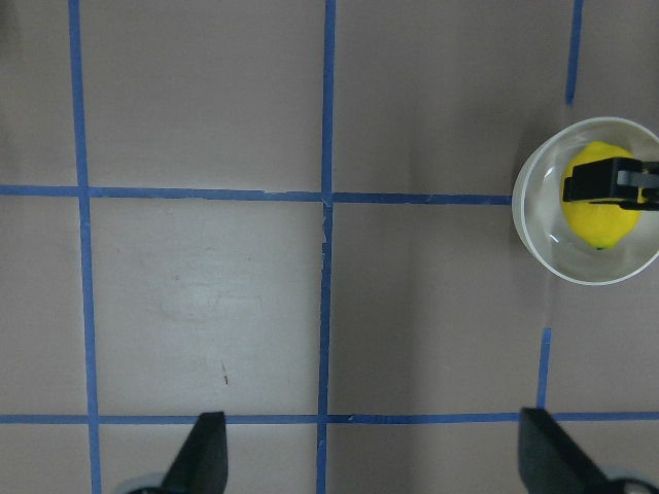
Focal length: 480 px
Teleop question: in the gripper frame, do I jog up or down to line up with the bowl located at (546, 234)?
up

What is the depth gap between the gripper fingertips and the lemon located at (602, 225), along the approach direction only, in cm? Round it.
30

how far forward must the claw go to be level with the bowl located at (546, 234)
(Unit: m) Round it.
0.34

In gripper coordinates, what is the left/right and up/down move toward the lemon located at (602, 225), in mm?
right 239, up 46

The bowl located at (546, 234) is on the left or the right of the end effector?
right

